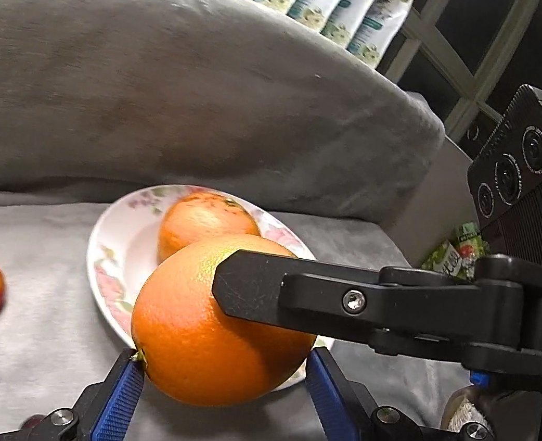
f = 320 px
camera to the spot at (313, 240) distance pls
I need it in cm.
35.2 centimetres.
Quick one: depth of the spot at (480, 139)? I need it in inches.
68.1 inches.
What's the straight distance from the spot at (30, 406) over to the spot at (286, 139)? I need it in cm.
29.1 centimetres.
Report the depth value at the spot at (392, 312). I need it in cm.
6.2 centimetres.
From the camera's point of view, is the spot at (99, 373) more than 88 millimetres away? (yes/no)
Yes.
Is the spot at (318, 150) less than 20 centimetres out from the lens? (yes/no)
No.
